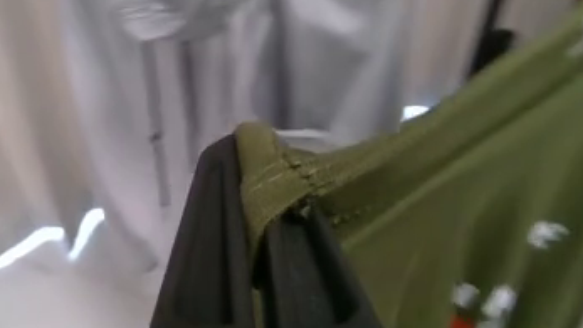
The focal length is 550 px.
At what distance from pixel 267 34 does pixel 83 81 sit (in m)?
0.208

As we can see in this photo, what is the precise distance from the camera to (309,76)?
1.417 feet

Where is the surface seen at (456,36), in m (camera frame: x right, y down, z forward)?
(0.463, -0.368, 1.682)

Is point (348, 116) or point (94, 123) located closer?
point (348, 116)

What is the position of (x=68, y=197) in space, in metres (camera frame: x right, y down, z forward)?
(-0.557, 0.085, 1.291)

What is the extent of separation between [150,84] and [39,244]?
1.014 metres

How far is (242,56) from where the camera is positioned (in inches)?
17.43

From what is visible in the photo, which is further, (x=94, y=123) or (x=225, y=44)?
(x=94, y=123)

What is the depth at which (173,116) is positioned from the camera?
0.515 metres

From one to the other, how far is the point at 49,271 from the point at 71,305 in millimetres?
126

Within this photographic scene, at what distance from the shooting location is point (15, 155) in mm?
1154

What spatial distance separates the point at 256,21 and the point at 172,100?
128 mm

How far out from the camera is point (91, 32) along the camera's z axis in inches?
18.84

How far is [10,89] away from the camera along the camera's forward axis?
1066mm

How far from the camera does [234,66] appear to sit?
455mm

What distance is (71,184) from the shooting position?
1278 mm

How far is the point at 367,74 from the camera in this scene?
16.69 inches

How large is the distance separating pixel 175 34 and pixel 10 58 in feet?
2.582

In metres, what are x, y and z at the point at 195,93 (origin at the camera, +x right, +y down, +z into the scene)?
(-0.090, -0.066, 0.505)

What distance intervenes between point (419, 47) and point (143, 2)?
1298mm
